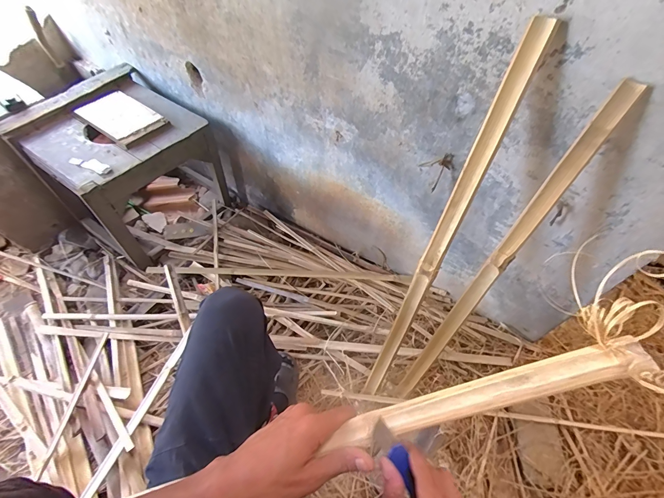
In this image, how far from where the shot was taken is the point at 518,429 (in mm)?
833

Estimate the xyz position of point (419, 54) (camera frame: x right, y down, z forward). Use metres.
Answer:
(0.159, -0.353, 0.588)

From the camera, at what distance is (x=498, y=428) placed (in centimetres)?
83.1

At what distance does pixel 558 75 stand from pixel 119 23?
1.138 metres

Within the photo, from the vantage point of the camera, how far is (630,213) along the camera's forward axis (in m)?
0.579

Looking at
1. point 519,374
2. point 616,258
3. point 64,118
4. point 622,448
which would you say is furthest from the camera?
point 64,118

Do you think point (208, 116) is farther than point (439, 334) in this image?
Yes

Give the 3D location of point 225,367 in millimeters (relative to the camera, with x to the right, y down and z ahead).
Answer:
(-159, 176, 481)

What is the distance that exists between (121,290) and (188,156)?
0.494 m

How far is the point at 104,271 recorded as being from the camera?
42.04 inches

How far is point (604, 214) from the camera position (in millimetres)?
603

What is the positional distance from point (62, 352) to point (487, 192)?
1205 millimetres

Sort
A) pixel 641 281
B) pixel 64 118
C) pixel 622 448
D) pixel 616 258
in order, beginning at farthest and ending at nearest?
1. pixel 641 281
2. pixel 64 118
3. pixel 622 448
4. pixel 616 258

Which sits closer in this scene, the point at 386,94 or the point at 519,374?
the point at 519,374

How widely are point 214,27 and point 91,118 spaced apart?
452mm

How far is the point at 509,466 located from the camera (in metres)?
0.785

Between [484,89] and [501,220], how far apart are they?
0.298 meters

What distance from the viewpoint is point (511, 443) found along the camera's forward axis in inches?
31.95

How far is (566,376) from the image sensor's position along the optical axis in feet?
0.910

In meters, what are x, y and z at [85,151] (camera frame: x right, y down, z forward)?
(-0.672, -0.265, 0.882)

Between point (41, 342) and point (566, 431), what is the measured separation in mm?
1440

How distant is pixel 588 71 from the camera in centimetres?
47.7

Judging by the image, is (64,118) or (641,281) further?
(641,281)
